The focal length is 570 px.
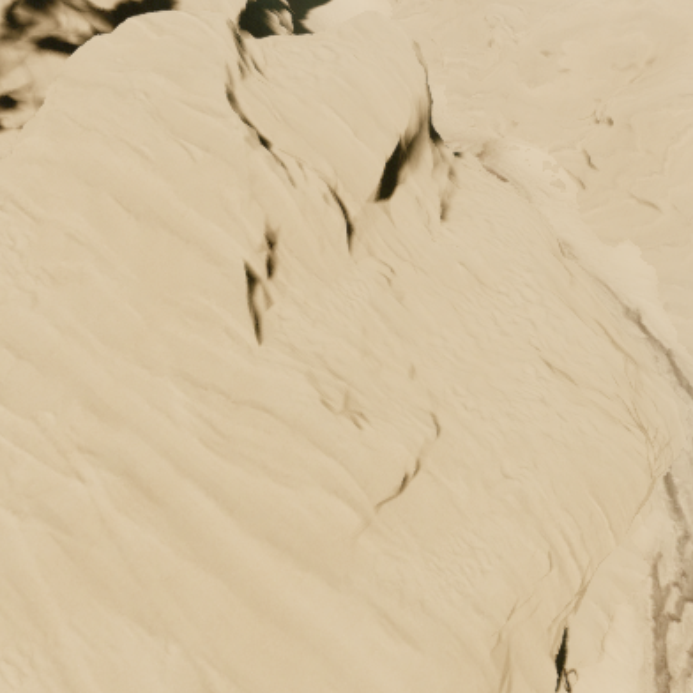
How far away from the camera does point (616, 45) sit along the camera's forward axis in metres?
31.5

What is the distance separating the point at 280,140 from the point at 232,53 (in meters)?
3.19

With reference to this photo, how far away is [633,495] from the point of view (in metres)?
15.9

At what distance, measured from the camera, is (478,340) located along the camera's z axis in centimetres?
1780

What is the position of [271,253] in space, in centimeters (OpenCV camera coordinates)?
(-199, -266, 1591)

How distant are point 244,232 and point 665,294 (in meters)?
24.1

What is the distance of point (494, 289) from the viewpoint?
64.6 ft

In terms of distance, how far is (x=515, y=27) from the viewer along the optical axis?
3748 centimetres

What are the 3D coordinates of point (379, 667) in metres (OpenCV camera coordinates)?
(0.80, 6.45, 12.68)

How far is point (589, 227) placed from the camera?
32.9 m

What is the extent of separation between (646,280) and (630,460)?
58.2 ft

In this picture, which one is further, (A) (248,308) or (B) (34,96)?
(B) (34,96)

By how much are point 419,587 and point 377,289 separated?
800 cm

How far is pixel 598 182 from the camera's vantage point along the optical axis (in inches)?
1282

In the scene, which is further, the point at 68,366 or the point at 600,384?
the point at 600,384

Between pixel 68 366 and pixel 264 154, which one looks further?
pixel 264 154

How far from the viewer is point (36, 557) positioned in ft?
44.3

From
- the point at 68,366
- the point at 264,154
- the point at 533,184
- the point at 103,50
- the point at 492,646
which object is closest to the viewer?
the point at 492,646

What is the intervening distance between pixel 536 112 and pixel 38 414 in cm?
3529

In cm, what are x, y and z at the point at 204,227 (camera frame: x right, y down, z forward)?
(-366, -324, 1530)

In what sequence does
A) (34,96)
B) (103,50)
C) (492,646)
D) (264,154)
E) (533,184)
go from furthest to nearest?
(533,184) → (34,96) → (103,50) → (264,154) → (492,646)

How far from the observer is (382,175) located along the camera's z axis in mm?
18586

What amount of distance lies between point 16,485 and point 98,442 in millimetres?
1752
